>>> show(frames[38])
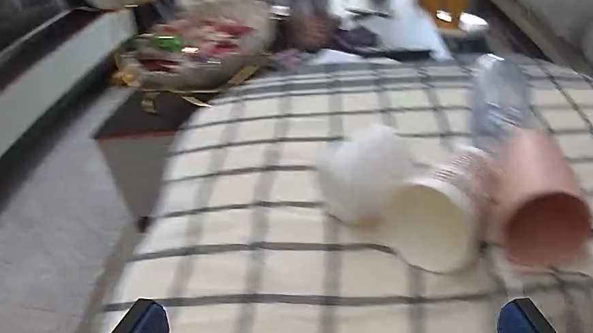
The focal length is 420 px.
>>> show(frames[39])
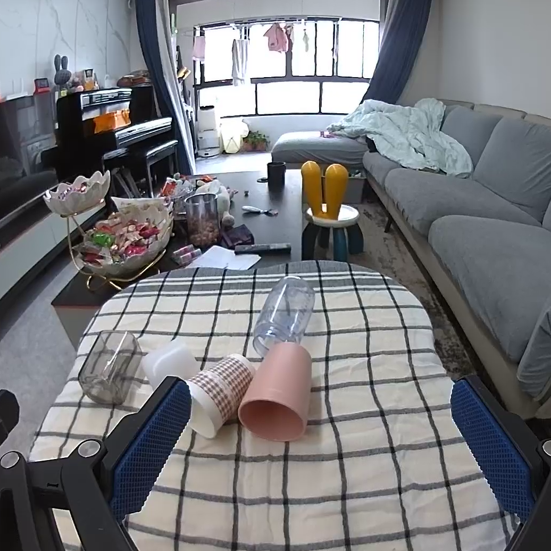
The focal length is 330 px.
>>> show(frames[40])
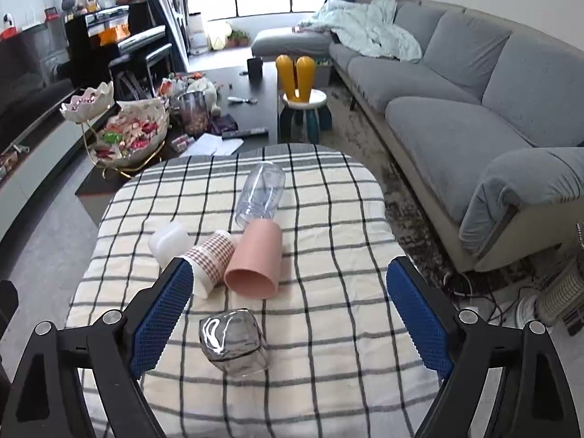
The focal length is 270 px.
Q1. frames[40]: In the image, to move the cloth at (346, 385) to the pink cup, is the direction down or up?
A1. up

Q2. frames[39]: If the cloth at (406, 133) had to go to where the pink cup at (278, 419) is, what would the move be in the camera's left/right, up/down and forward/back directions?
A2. left by 69.0 cm, down by 130.3 cm, back by 187.0 cm

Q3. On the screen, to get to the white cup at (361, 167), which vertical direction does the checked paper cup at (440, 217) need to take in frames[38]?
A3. up

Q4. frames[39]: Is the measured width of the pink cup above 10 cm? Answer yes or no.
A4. no

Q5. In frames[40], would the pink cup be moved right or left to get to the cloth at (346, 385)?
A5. right

